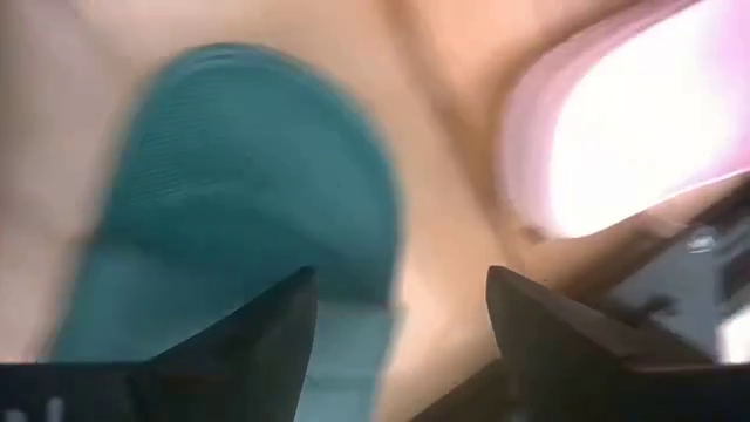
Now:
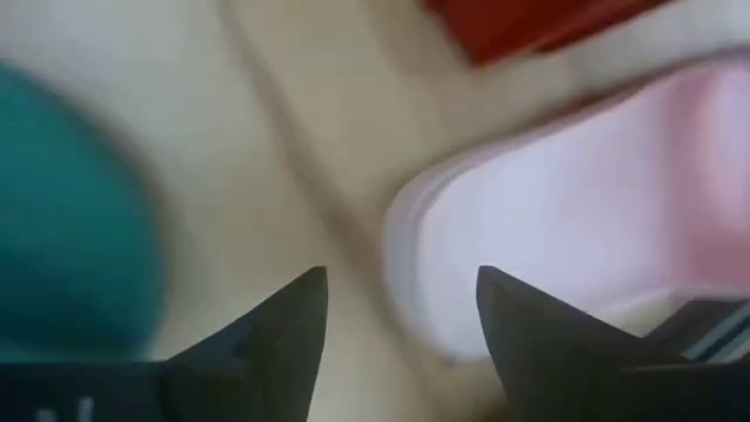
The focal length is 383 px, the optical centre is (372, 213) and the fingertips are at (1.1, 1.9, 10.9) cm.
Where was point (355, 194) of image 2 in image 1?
[463, 81]
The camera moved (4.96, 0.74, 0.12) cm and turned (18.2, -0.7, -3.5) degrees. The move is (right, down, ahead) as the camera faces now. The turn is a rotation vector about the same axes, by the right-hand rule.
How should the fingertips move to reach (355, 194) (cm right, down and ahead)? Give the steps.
In image 1: (463, 81)
Lens distortion: small
With the camera's turn undone = (463, 81) rotated by (-18.2, 0.7, 3.5) degrees = (467, 213)
Shift in x = 467 − 355 = 112 px
Pixels from centre = 467 − 372 = 95 px
Depth = (focal length × move right − pixels from centre × move ahead) ÷ shift = (383 × 4.96 − 95 × 0.12) ÷ 112 = (1899.68 − 11.4) ÷ 112 = 1888.28 ÷ 112 = 16.9 cm
Right of the camera = (x − centre x) × depth ÷ focal length = (355 − 372) × 16.9 ÷ 383 = -0.8 cm
Down from the camera = (y − centre y) × depth ÷ focal length = (194 − 213) × 16.9 ÷ 383 = -0.8 cm
From the fingertips = (right, down, depth) − fingertips = (-0.8, -0.8, 16.9) − (1.1, 1.9, 10.9) = (-1.9, -2.7, 6.0) cm
Between the fingers? no
